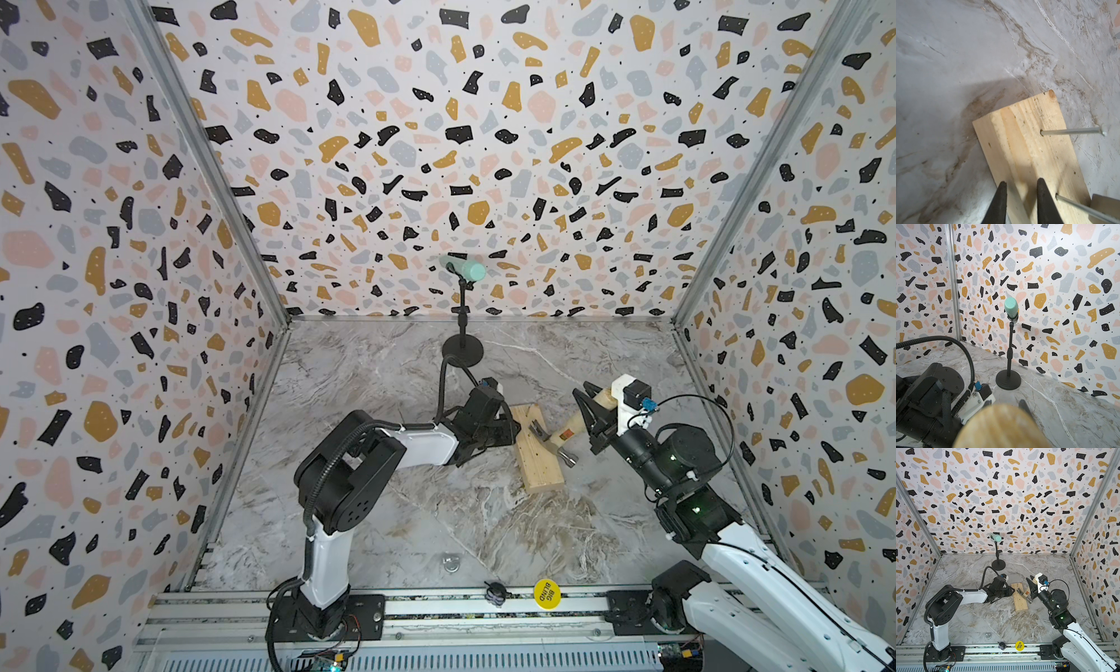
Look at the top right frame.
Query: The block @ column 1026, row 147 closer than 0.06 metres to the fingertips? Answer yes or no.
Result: yes
